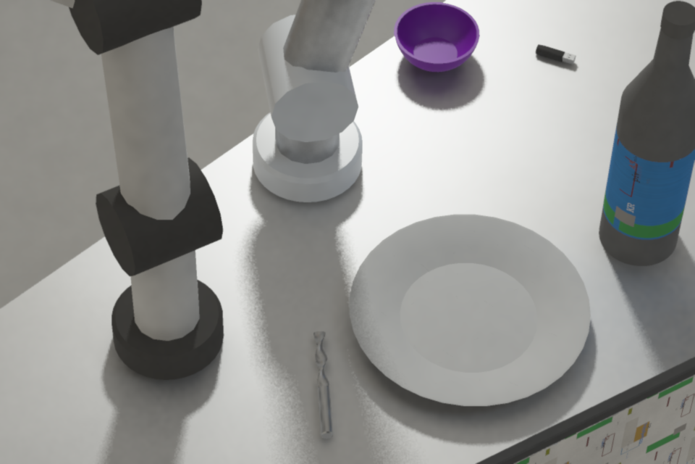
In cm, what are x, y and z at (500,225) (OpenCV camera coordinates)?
(14.7, -0.6, 206.1)

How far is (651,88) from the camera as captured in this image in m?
1.898

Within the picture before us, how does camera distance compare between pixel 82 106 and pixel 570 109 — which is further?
pixel 82 106

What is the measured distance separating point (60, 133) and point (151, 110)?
1.385 metres

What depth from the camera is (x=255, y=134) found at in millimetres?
2110

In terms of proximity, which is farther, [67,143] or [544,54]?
[67,143]

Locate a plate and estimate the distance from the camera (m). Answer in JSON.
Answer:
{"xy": [470, 309], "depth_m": 2.014}

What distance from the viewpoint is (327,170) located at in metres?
2.080

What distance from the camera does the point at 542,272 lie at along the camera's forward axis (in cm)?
203.4

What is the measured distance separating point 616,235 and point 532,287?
94 millimetres

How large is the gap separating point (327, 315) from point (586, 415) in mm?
646

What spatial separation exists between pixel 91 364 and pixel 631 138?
0.533 metres

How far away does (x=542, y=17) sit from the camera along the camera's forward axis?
2.267 meters

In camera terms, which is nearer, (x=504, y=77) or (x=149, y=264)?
(x=149, y=264)

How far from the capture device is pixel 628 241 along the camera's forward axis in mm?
2033

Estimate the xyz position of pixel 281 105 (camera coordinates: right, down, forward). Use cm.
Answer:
(-6.1, -11.7, 199.5)

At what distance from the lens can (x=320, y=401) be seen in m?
1.938

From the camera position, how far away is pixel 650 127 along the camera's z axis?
1.912 m
